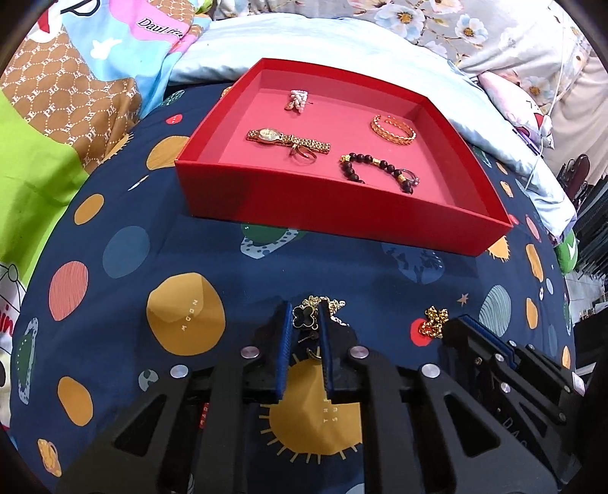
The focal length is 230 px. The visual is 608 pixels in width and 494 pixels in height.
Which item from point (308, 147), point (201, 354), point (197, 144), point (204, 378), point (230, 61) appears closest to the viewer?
point (204, 378)

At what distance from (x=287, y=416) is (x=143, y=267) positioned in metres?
0.122

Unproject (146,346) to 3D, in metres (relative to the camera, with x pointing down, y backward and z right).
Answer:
(0.055, -0.100, -0.088)

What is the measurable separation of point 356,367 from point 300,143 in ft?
0.613

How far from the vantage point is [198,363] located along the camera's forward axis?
0.339 feet

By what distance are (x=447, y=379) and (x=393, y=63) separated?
62.6 centimetres

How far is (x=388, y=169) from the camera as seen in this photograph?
0.202 m

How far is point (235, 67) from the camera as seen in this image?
241 mm

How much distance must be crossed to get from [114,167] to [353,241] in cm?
23.1

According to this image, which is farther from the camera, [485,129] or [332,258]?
[485,129]

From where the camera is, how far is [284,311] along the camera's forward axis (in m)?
0.108

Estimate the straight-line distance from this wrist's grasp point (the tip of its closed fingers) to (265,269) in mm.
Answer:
32

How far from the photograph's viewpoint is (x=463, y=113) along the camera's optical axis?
0.324 metres

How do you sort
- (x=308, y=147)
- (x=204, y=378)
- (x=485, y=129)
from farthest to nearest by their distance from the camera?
1. (x=485, y=129)
2. (x=308, y=147)
3. (x=204, y=378)

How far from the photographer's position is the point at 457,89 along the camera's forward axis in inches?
19.67

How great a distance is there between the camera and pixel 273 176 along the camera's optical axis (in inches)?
4.46

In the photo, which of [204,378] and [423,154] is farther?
[423,154]

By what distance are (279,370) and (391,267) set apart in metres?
0.102

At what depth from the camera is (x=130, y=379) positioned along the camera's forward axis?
88 mm

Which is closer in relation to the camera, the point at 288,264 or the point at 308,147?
the point at 288,264

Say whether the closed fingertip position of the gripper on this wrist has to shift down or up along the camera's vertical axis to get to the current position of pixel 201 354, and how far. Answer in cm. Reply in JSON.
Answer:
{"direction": "down", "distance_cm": 2.2}

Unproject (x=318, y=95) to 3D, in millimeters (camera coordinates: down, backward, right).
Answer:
(-208, -272, 19)

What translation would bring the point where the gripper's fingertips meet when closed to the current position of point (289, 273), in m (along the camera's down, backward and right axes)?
(-0.020, -0.006, -0.008)

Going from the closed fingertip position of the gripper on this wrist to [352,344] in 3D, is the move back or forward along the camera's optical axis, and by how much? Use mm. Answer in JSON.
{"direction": "back", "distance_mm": 46}

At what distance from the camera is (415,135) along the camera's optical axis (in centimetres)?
24.7

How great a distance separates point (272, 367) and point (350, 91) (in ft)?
1.072

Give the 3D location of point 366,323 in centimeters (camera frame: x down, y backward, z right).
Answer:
(4.6, -13.1, 3.7)
